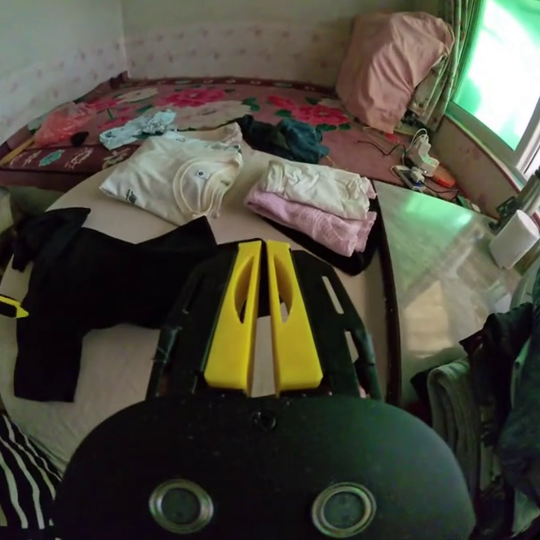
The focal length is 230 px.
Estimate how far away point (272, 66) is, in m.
2.104
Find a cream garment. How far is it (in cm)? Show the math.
Location: (345, 194)
Edge pixels: (266, 169), (369, 202)
Span in the image = √((369 - 266)² + (202 - 169)²) = 108 px
Actual span ≈ 31.9 cm
Depth = focal length · actual span / span in the image = 230 · 31.9 / 108 = 67.9 cm
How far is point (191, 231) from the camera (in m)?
0.584
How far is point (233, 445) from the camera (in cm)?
4.0
